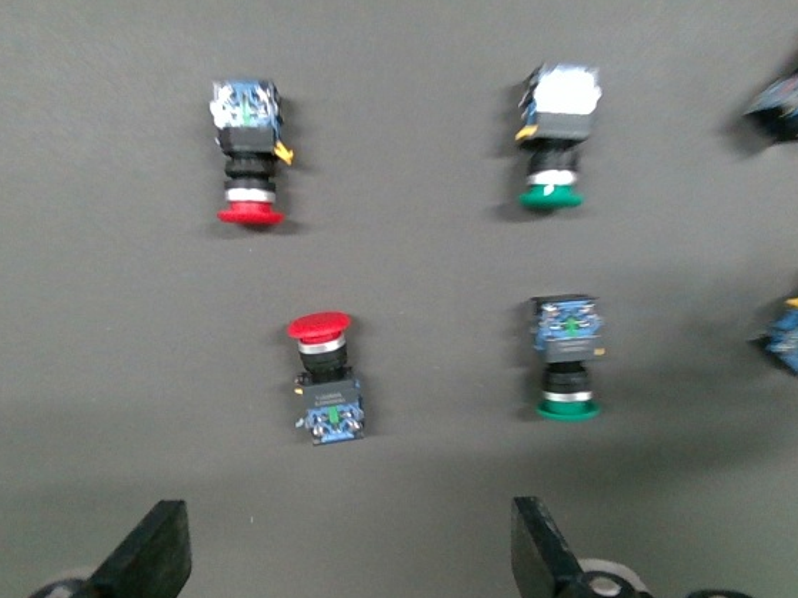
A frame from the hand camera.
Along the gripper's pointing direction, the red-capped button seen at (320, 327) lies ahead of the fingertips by 0.173 m.
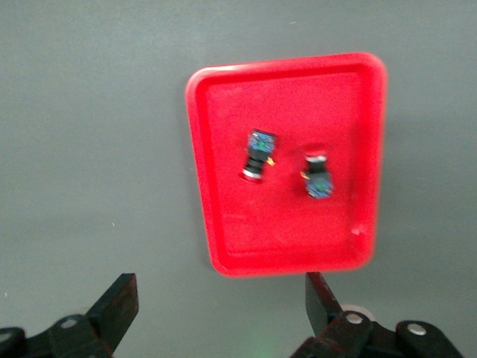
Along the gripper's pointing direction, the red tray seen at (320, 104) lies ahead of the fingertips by 0.262 m.
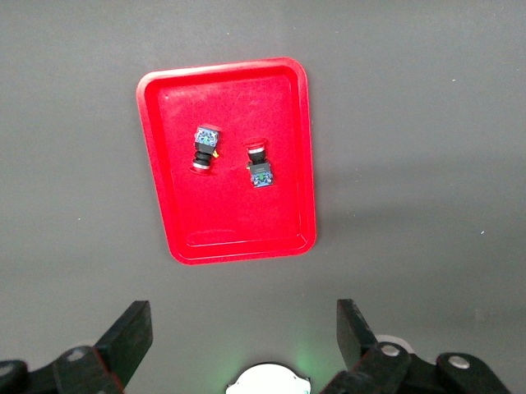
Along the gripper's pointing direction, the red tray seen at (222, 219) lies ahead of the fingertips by 0.421 m.
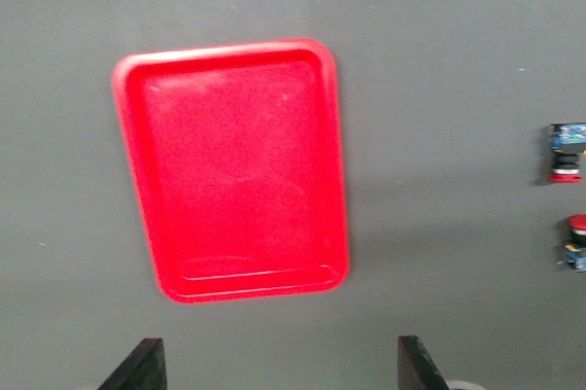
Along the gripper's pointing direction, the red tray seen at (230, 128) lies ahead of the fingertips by 0.368 m.
